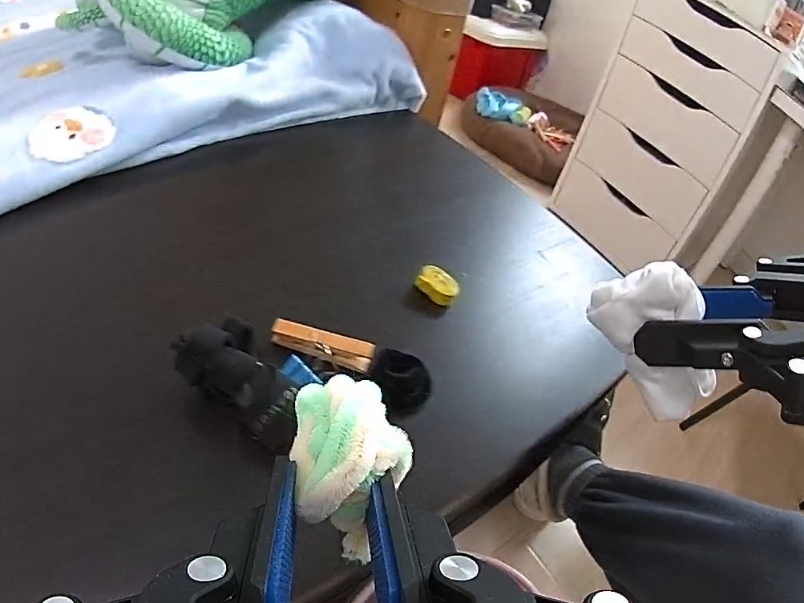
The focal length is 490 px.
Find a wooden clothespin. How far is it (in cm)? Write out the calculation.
Position in the image: (345, 351)
Endpoints: (271, 327), (373, 360)
Apparent size = √((373 − 271)² + (360 − 327)²) = 107 px
Actual size ≈ 6.4 cm
Depth = focal length × actual size / apparent size = 490 × 6.4 / 107 = 29.3 cm
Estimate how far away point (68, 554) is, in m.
0.208
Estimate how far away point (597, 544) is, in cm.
42.2
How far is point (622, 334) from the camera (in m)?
0.167
